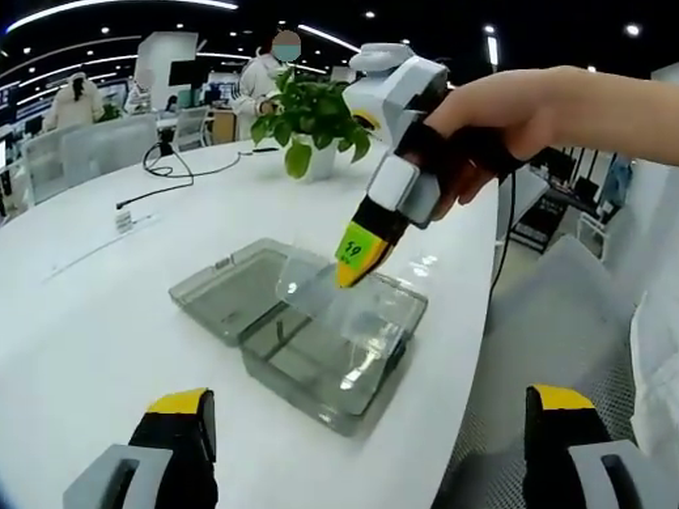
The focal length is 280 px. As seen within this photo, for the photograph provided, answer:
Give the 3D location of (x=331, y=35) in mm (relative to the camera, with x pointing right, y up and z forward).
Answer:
(-275, 4148, 4024)

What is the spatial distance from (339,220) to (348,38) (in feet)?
17.79

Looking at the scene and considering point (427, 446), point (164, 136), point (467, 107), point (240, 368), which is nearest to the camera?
point (467, 107)

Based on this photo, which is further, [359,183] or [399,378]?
[359,183]

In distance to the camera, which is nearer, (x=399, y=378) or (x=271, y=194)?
(x=399, y=378)

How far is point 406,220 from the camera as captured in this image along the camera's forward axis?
0.18m

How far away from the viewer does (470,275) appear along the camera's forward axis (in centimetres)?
42.8

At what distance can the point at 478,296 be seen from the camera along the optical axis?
377 millimetres

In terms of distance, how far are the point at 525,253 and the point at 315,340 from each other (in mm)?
2853

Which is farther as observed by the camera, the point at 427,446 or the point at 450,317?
the point at 450,317

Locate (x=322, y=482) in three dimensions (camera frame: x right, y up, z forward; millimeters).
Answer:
(-17, -164, 150)

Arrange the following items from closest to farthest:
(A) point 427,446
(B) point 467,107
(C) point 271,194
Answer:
(B) point 467,107 < (A) point 427,446 < (C) point 271,194

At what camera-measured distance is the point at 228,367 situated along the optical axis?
229 millimetres

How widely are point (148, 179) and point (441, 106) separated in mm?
829

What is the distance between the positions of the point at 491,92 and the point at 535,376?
0.25 m

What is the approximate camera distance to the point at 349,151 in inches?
48.83

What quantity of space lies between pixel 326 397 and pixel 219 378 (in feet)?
0.33

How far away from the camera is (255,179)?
0.71 metres

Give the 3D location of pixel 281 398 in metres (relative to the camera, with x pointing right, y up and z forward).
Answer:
(-0.052, -0.122, 0.211)

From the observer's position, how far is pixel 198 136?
255.6cm

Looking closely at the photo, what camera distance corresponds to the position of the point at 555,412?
0.06 meters

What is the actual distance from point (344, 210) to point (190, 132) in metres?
2.73

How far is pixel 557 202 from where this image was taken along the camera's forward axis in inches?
85.47
